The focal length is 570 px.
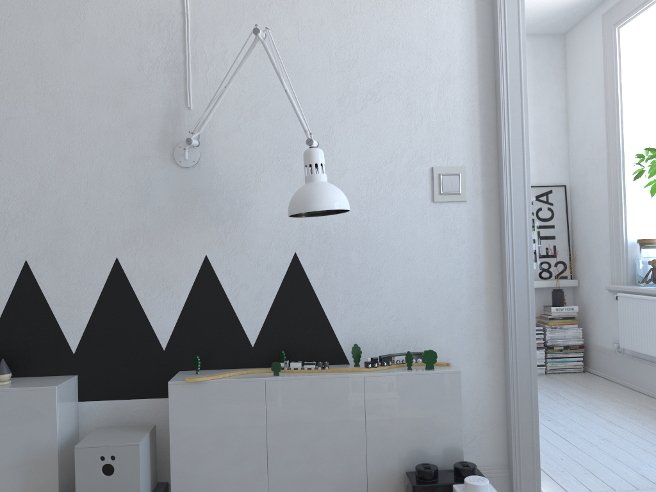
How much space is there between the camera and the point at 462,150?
2093 mm

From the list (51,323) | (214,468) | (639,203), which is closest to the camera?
(214,468)

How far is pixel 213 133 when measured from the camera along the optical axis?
2.05 metres

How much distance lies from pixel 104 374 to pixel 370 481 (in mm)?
997

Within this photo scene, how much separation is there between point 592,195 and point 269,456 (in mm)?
3803

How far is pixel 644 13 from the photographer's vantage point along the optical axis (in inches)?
155

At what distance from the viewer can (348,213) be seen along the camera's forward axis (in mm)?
2066

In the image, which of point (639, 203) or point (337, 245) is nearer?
point (337, 245)

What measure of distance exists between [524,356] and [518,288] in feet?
0.81

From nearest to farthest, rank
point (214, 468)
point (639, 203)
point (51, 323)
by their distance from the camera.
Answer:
1. point (214, 468)
2. point (51, 323)
3. point (639, 203)

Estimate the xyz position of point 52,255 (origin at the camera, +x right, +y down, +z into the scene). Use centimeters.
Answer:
(-98, 2, 201)

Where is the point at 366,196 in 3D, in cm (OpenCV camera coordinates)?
(14, -20, 207)

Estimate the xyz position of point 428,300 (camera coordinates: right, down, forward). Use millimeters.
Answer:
(367, 183, 2077)

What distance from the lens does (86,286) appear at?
2.02 meters

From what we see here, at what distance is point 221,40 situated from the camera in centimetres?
205

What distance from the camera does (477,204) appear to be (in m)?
2.09

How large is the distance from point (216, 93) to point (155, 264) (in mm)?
650

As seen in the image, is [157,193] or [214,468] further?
[157,193]

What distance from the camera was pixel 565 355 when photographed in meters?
4.69

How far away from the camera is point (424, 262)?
2.08 meters

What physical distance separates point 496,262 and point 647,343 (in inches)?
93.9

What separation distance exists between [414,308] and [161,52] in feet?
4.27
